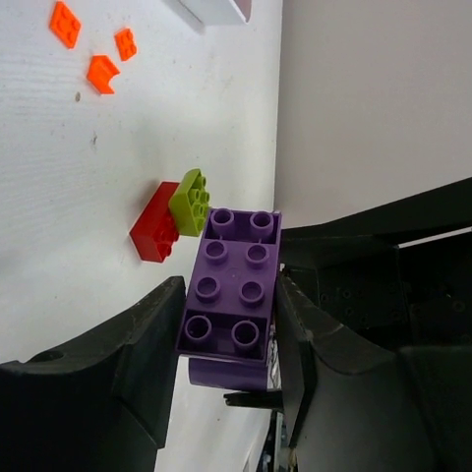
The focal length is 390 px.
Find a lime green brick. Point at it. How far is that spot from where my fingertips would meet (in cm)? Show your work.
Where the fingertips would meet: at (233, 283), depth ≈ 14.9 cm
Lime green brick: at (189, 204), depth ≈ 29.5 cm
Ahead = object depth - fingertip depth = 29.5 - 14.9 = 14.6 cm
Right of the fingertips ≈ -4.0 cm
Down from the fingertips ≈ -4.5 cm
Total distance = √(ahead² + right² + down²) = √(14.6² + (-4.0)² + (-4.5)²) = 15.8 cm
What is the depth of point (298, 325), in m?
0.093
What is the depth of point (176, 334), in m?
0.124
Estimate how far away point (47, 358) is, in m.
0.070
